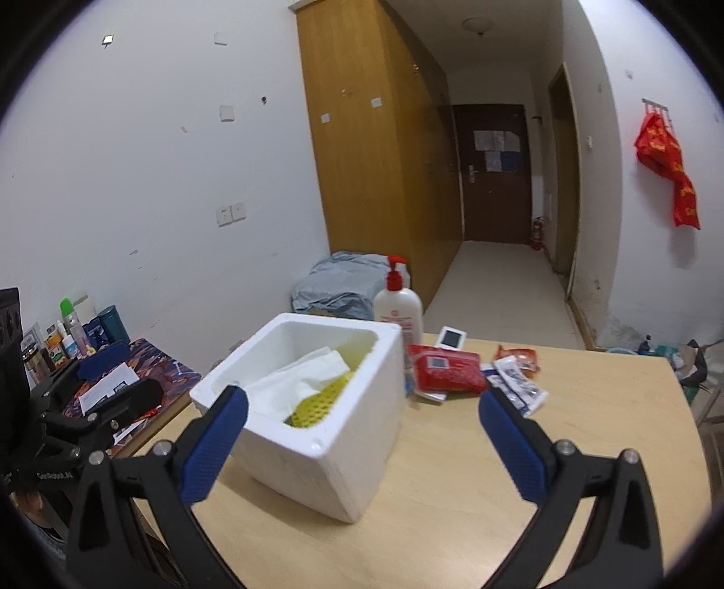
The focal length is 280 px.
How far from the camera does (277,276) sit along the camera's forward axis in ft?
4.882

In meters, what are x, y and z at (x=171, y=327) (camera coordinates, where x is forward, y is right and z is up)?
(0.944, -0.788, -0.076)

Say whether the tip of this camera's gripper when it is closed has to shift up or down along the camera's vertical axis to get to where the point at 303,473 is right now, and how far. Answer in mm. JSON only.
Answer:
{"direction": "down", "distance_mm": 96}

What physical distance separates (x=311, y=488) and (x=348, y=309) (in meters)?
1.232

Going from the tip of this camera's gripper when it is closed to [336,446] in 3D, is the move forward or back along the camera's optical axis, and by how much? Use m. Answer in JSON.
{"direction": "forward", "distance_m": 0.052}

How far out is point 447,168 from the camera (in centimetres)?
262.9

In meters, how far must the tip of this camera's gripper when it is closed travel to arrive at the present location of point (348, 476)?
0.130

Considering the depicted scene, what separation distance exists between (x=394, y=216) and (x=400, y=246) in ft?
0.637

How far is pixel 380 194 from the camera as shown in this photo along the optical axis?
1.568m

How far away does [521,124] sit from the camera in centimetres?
263.9

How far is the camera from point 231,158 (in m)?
1.087

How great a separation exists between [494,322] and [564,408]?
1703 mm

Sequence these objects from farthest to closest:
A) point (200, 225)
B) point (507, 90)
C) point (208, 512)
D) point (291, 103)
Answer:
point (507, 90)
point (291, 103)
point (200, 225)
point (208, 512)

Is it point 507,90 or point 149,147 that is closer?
point 149,147

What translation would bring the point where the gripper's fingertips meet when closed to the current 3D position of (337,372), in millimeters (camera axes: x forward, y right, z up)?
(142, -26, -27)

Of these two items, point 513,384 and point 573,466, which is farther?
point 513,384

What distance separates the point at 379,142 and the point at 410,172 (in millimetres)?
290

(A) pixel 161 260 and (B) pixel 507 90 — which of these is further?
(B) pixel 507 90

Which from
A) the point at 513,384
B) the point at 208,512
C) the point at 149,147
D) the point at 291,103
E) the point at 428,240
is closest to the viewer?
the point at 208,512

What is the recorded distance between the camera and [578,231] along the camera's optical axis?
163.9 cm

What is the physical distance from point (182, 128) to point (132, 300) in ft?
2.446

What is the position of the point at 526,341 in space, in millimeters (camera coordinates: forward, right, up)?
(1619, 1099, -219)

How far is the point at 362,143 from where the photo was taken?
1.454 meters

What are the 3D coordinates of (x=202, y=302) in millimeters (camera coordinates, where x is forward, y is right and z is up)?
(1082, -708, 28)

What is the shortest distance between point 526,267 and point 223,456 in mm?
3247

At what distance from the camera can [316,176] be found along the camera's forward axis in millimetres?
1671

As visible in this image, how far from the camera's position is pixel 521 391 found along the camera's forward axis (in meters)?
0.353
